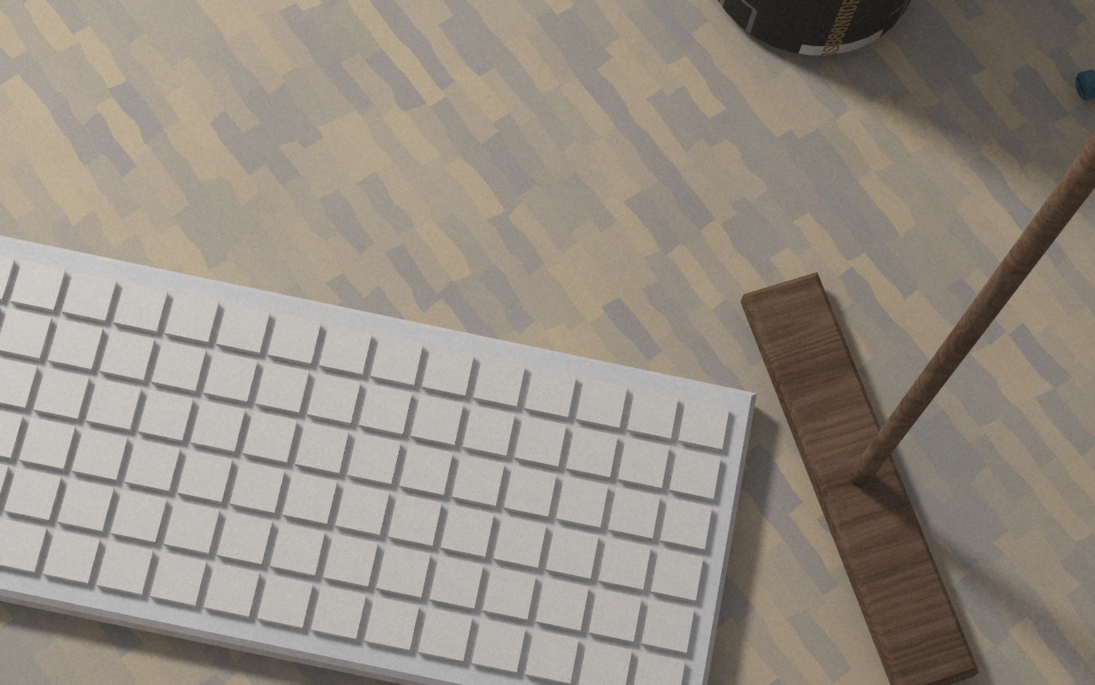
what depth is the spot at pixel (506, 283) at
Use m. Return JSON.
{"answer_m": 0.835}
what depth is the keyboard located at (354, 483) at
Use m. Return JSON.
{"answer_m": 0.791}
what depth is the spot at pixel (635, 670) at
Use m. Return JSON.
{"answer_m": 0.776}
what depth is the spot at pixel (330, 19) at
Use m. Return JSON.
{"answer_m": 0.867}
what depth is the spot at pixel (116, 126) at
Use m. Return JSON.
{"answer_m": 0.845}
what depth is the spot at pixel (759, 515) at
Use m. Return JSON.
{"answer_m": 0.812}
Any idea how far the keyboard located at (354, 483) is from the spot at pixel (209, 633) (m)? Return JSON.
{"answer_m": 0.073}
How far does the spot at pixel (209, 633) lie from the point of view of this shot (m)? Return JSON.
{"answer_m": 0.769}
